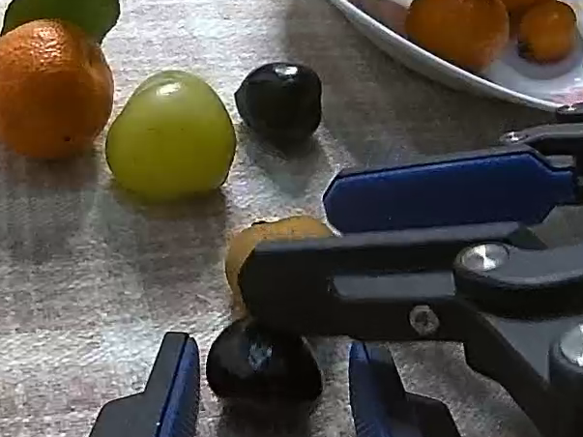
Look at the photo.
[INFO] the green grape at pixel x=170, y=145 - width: 3.3 centimetres
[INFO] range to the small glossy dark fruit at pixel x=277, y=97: 16.8 centimetres
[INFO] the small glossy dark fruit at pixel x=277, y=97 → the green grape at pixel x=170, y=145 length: 4.1 centimetres
